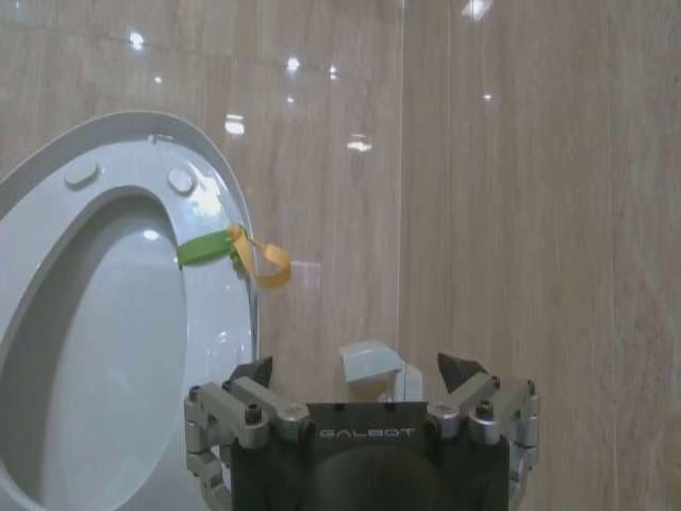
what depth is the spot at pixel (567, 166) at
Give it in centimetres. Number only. 31.4
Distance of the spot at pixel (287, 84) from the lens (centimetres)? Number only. 80.0
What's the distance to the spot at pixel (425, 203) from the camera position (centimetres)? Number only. 64.4
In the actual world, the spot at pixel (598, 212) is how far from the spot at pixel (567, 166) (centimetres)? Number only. 5.0
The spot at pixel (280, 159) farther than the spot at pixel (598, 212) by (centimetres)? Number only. 50.0
